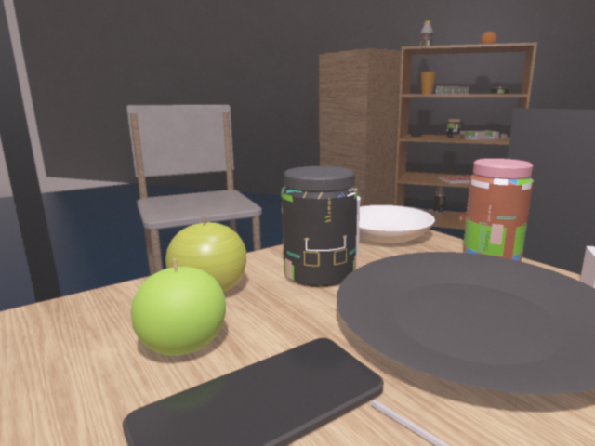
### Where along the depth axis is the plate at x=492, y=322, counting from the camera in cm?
36.4 centimetres

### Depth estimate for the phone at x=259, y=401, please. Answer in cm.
27.4 centimetres

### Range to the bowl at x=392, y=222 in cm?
64.8 centimetres

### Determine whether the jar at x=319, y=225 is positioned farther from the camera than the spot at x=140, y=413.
yes

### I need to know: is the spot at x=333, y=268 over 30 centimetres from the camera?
yes

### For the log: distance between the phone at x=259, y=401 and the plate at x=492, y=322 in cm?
21.7 centimetres

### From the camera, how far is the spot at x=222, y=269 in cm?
40.8 centimetres

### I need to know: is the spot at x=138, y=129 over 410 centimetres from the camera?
no

